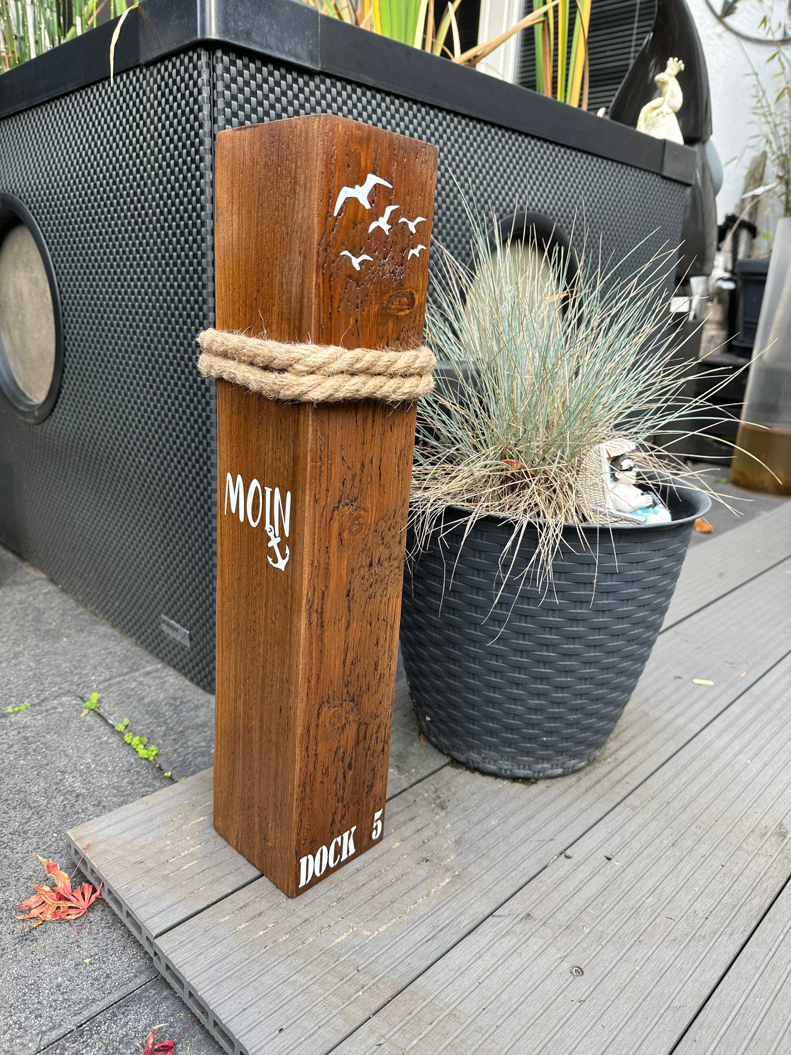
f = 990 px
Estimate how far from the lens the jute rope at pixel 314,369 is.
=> about 26.2 in
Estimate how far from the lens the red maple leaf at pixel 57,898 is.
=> about 32.0 in
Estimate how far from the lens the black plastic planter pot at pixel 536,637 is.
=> about 34.7 in
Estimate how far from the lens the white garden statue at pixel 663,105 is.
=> about 69.0 in
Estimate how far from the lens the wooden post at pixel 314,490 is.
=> about 27.7 in
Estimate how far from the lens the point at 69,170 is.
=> about 44.5 in
